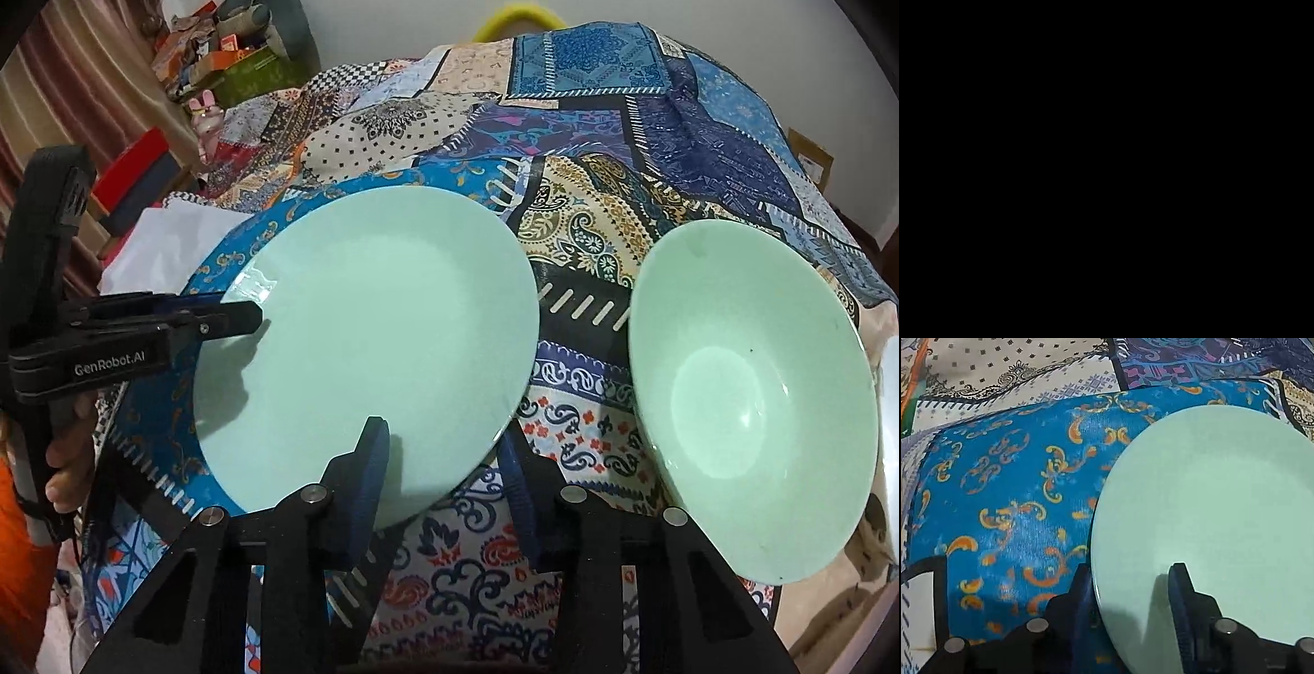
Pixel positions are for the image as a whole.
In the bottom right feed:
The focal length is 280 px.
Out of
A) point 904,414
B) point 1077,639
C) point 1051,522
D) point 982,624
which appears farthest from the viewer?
point 904,414

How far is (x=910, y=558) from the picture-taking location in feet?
0.405

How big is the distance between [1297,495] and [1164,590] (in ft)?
0.366

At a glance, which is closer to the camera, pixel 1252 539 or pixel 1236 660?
pixel 1236 660

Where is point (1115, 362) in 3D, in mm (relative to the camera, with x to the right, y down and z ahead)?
(5, -133, 240)

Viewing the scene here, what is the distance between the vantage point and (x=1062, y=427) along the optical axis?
0.494ft

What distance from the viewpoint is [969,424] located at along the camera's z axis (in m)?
0.176

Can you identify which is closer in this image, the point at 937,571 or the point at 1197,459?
the point at 937,571

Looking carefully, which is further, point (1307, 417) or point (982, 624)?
point (1307, 417)

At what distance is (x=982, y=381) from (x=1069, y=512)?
25.1 centimetres

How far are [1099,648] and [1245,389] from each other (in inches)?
7.62

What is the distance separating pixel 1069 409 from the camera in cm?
15.5

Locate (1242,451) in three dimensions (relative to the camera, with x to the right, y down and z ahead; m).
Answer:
(0.082, -0.033, 0.156)

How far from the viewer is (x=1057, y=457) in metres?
0.144

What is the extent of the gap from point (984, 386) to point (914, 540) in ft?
0.749

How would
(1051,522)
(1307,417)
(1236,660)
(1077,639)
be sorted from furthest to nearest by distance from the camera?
(1307,417)
(1051,522)
(1077,639)
(1236,660)

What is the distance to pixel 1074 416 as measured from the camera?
0.505ft

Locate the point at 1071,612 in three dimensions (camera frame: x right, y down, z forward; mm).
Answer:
(-13, 36, 91)

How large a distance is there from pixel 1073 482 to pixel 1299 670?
123 millimetres

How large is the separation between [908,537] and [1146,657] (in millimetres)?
139

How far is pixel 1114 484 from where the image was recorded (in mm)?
133

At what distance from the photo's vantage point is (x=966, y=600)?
106mm

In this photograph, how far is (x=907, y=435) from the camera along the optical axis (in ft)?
0.783
